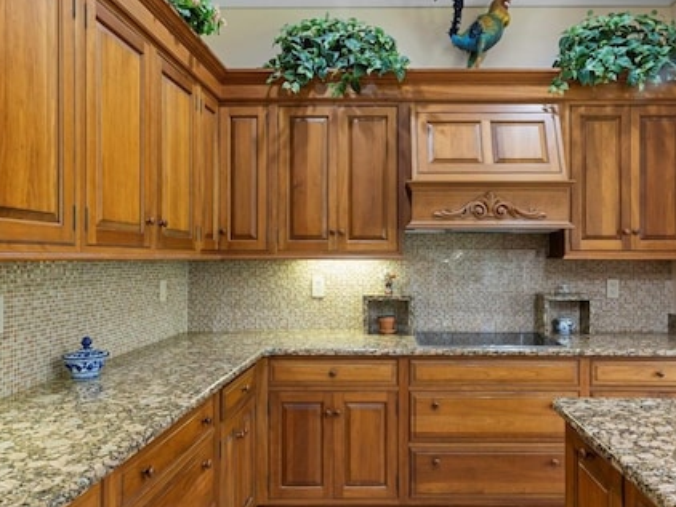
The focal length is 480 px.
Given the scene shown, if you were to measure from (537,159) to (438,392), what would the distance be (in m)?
1.42

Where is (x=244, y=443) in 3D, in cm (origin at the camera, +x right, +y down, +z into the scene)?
(-44, 92, 237)

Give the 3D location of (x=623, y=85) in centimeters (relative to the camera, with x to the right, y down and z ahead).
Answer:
(165, -97, 266)

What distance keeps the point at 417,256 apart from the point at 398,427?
109cm

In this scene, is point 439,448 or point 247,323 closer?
point 439,448

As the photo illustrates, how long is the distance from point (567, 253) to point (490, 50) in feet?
4.76

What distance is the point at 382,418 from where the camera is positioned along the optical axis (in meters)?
2.57

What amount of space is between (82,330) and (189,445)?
0.80 m

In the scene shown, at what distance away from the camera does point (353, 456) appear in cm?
257

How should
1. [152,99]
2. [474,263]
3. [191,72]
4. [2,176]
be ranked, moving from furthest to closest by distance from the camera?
[474,263]
[191,72]
[152,99]
[2,176]

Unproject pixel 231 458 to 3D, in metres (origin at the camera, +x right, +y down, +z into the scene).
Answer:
(-0.46, 0.92, 2.20)

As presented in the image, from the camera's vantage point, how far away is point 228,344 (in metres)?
2.73

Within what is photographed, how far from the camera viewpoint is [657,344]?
8.26 feet

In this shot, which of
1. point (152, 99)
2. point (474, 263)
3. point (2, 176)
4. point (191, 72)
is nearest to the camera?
point (2, 176)

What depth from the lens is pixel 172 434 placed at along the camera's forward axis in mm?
1613

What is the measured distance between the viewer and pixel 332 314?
3.15 metres

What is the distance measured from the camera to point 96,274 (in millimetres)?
2312

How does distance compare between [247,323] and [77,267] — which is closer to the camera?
[77,267]

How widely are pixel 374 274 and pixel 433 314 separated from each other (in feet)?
1.52

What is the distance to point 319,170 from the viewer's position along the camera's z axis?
2865 millimetres

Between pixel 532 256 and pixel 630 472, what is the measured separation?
218 centimetres

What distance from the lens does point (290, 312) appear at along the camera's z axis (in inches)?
125

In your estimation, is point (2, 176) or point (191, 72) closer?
point (2, 176)
